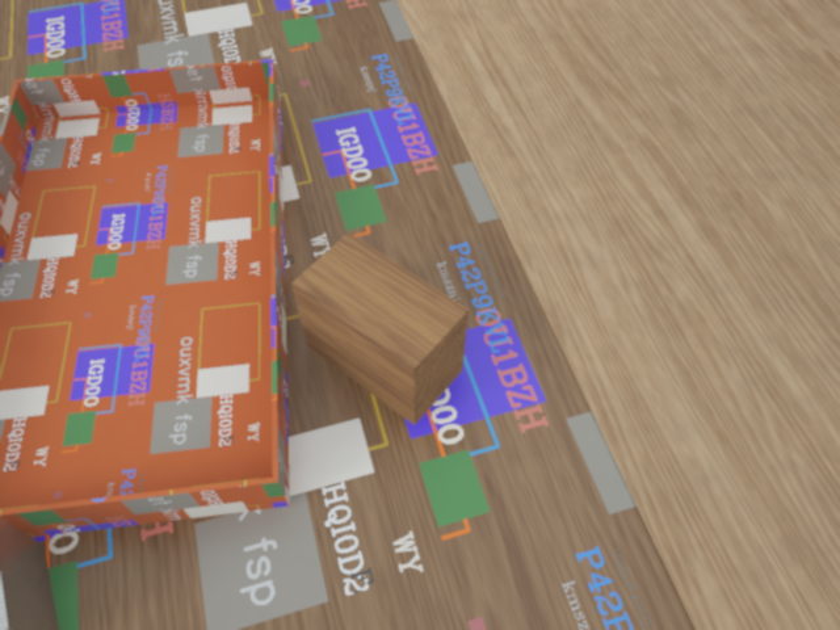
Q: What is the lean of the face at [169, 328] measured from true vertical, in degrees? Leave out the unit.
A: 90
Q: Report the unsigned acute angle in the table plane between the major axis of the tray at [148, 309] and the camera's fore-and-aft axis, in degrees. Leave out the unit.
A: 7
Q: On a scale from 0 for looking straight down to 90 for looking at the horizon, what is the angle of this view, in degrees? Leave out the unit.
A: 33
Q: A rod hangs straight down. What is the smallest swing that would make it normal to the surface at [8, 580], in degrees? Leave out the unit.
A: 90
